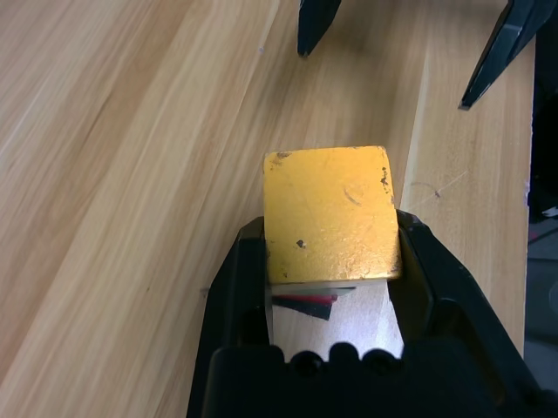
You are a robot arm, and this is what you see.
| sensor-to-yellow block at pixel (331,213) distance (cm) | 11 |
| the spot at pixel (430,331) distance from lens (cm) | 9 |
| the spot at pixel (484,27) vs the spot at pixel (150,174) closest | spot at pixel (150,174) |
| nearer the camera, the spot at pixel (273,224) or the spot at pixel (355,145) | spot at pixel (273,224) |
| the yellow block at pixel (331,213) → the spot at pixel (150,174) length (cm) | 19 |
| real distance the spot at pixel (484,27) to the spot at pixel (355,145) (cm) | 17 |
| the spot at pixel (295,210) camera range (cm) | 11 |
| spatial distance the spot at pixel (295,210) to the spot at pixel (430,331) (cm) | 5 |
